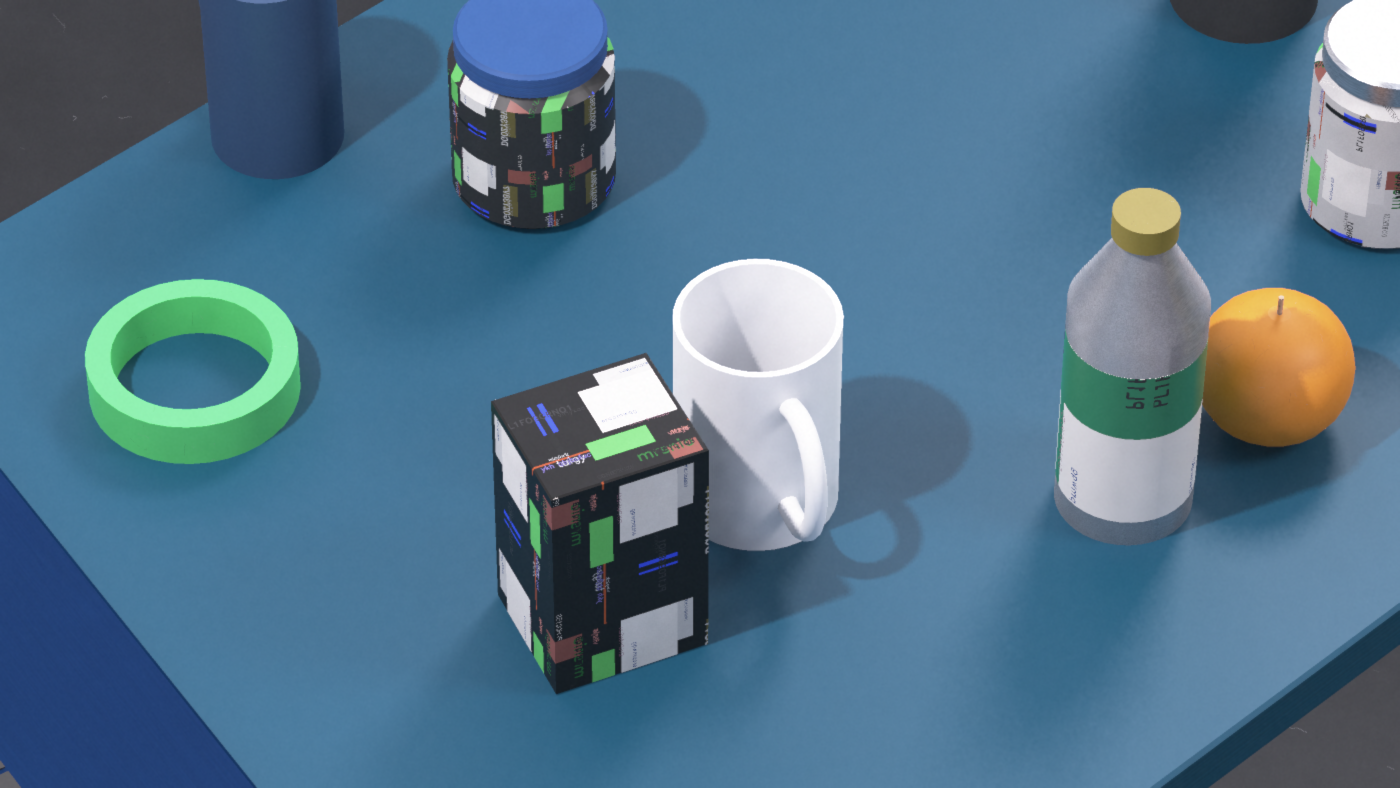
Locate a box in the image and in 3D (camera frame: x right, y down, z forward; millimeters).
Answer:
(601,522), at (-43, 56, 2315)

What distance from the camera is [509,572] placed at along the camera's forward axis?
2.392 meters

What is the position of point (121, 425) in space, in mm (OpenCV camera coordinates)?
(-268, 15, 2479)

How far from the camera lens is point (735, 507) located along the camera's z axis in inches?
95.49

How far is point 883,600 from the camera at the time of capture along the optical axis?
2.421 m

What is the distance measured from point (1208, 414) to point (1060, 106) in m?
0.225

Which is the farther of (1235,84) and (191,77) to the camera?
(191,77)

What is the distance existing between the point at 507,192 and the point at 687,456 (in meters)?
0.304

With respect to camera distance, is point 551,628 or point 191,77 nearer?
point 551,628

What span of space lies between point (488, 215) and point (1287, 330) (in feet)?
1.319

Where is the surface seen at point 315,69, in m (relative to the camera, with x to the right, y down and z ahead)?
(-0.186, -0.157, 2.584)

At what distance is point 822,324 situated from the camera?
242.2 cm

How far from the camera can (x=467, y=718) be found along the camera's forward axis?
2.370 m

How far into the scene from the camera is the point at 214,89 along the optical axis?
2.600 meters

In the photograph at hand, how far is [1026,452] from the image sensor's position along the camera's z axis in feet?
8.165

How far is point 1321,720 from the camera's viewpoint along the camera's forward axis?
3241mm

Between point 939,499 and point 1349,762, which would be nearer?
point 939,499

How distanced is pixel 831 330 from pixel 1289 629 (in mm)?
247
